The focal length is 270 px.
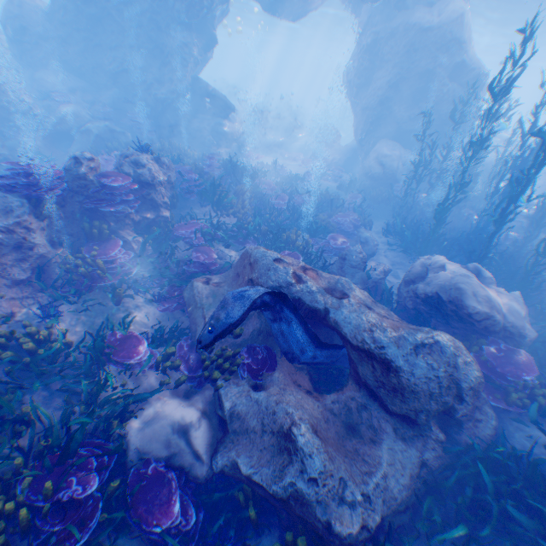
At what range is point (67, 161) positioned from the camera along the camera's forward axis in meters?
7.43

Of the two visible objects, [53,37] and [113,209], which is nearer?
[113,209]

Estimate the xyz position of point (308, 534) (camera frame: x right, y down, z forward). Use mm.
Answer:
(580, 4284, 4473)

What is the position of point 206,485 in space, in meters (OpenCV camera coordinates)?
(-1.30, 4.17, 5.38)

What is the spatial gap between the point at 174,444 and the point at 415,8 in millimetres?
23343

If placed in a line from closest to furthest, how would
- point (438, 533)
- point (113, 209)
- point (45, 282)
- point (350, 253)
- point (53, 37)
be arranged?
1. point (438, 533)
2. point (45, 282)
3. point (113, 209)
4. point (350, 253)
5. point (53, 37)

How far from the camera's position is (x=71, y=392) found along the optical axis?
227 inches

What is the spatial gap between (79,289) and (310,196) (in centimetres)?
1218

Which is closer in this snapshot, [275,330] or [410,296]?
[275,330]

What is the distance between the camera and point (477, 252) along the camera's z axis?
36.2ft

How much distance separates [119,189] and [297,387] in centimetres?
707

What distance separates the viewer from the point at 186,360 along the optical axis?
6570mm

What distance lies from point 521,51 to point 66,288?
1416 centimetres

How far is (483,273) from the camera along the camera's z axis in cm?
844

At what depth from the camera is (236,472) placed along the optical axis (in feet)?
16.0

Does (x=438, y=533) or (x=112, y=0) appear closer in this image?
(x=438, y=533)

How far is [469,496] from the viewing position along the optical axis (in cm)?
487

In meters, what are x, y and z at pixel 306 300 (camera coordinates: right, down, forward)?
(0.75, 0.62, 6.07)

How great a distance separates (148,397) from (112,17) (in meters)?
21.8

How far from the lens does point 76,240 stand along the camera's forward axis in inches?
303

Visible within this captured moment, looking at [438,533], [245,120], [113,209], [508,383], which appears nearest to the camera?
[438,533]

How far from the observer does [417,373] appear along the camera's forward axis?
4.82 meters

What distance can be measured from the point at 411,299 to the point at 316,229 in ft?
17.8
